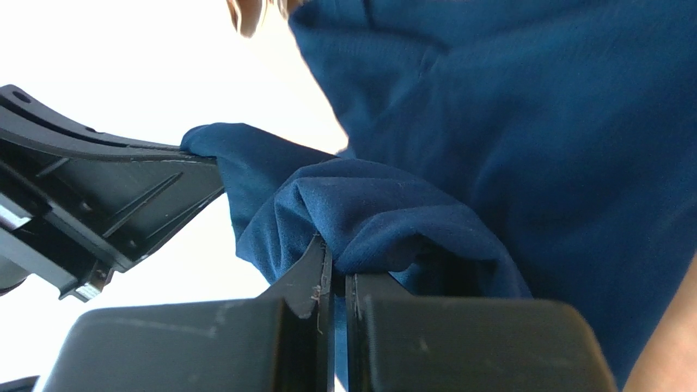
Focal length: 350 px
Question: From where this photo was taken, how far away is the surface at column 605, row 127, in inches? Leave out the unit.
Answer: 5.1

Question: Estimate the distance from the camera to the surface at column 559, row 282. Report lengths in inches. Leave out the unit.
Answer: 5.5

Question: Tell me how far into the scene the surface at column 634, row 274 sits, measured from the camera. Report lengths in inches. Leave out the unit.
Answer: 4.8

Question: Out of the surface at column 113, row 162 and the surface at column 576, row 166, which is closer in?
Answer: surface at column 576, row 166

Question: Compared with the surface at column 97, row 189, is the surface at column 511, row 292 closer to the camera?
Answer: Yes

